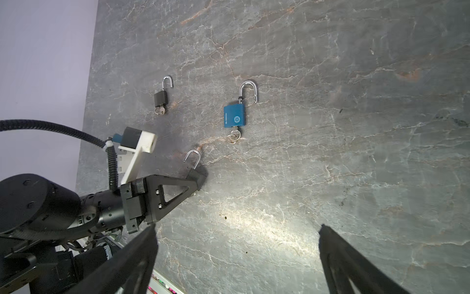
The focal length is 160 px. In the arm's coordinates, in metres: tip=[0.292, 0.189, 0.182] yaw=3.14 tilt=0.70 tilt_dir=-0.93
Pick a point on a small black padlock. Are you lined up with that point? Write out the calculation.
Small black padlock: at (160, 97)
Where the gripper would land if it went straight down: (287, 185)
Error right in the picture ~ -0.270 m
Error up in the picture ~ 0.165 m
Picture right, in the arm's axes = (cos(yaw), sin(yaw)) = (cos(3.14), sin(3.14)) = (-1.000, 0.002)
Picture up, in the arm's axes = (-sin(yaw), cos(yaw)) = (-0.002, -1.000)
Move = error right * picture right + error up * picture up = -0.270 * (-1.000, 0.002) + 0.165 * (-0.002, -1.000) = (0.270, -0.166) m
New position = tip + move = (0.292, 0.189) + (0.270, -0.166) = (0.562, 0.023) m
Distance to move = sqrt(0.270**2 + (-0.166)**2) = 0.317 m
Lined up (within 0.02 m)? 0.317 >= 0.02, so no
